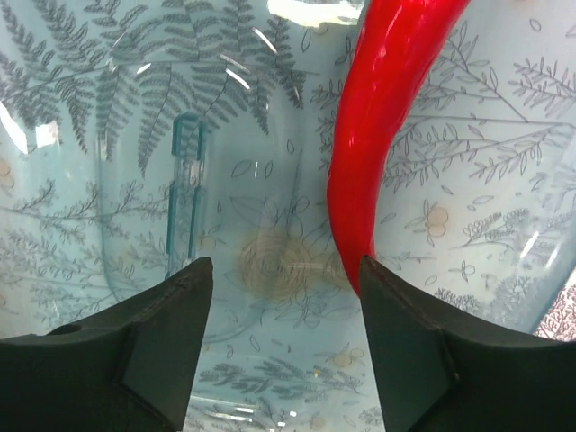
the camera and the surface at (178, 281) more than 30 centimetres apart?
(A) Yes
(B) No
(B) No
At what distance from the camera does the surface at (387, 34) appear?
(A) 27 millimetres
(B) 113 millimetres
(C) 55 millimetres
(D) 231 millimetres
(B) 113 millimetres
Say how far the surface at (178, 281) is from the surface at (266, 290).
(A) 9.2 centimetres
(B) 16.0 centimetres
(A) 9.2 centimetres
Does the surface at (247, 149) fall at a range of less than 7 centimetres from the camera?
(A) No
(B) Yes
(A) No
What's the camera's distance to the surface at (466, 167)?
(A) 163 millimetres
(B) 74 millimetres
(A) 163 millimetres
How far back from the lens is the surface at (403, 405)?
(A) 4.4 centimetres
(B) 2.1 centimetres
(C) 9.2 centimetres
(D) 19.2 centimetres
(C) 9.2 centimetres
